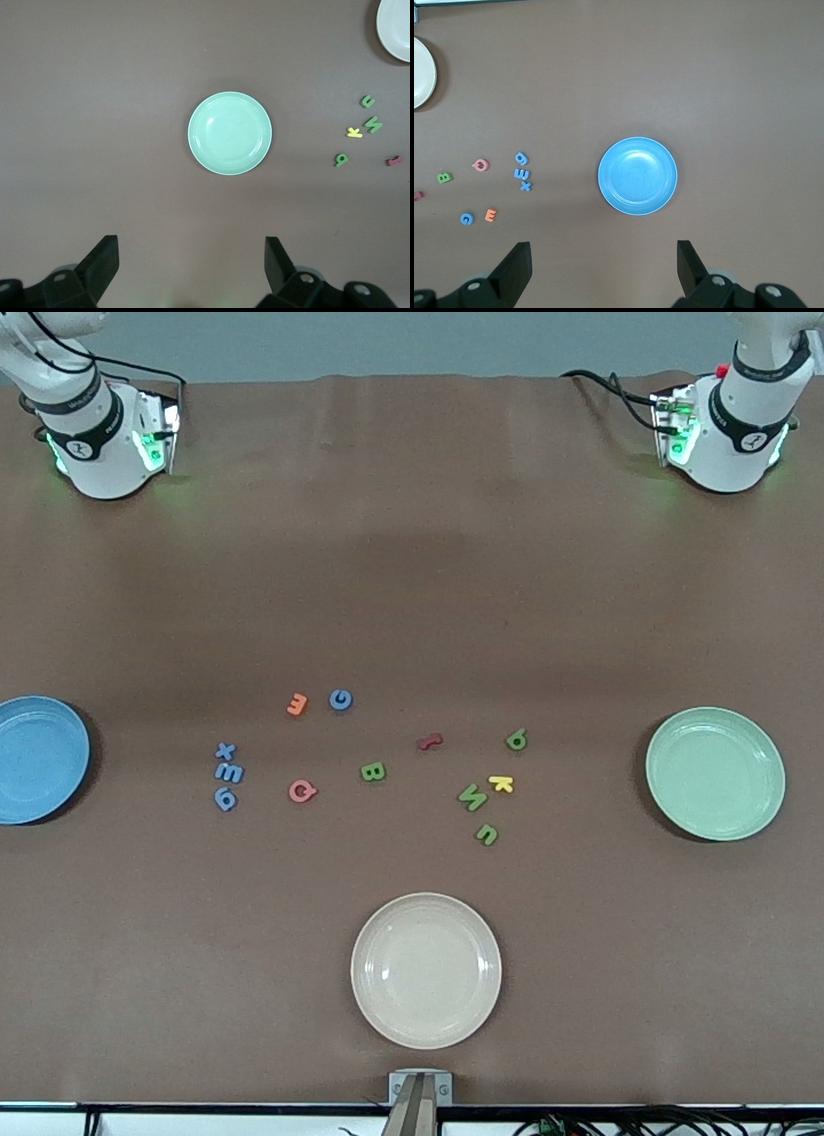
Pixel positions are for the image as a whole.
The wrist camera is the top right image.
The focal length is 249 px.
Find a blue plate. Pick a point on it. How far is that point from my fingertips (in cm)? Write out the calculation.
Where the fingertips would meet: pixel (604, 245), depth ≈ 16.4 cm
Blue plate: pixel (637, 175), depth ≈ 64.0 cm
Ahead = object depth − fingertip depth = 64.0 − 16.4 = 47.6 cm
Right of the fingertips ≈ 5.4 cm
Down from the fingertips ≈ -0.7 cm
Straight-line distance = √(ahead² + right² + down²) = √(47.6² + 5.4² + (-0.7)²) = 47.9 cm
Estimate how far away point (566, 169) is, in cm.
65.0
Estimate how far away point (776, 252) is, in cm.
64.0
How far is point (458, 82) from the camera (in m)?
0.647
